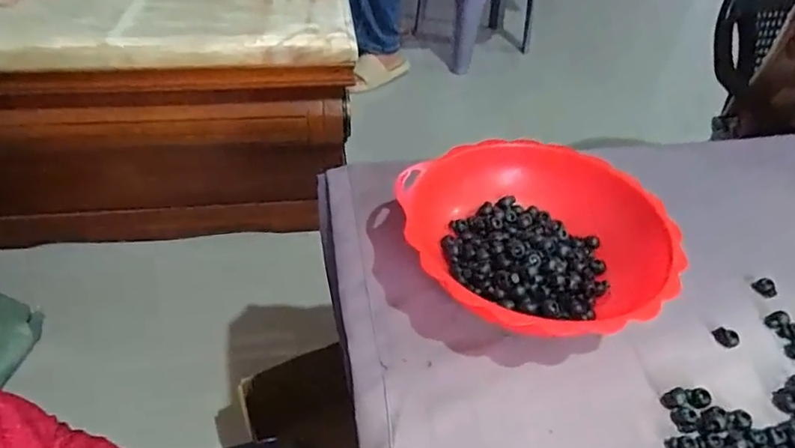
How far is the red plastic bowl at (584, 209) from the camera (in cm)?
52.7
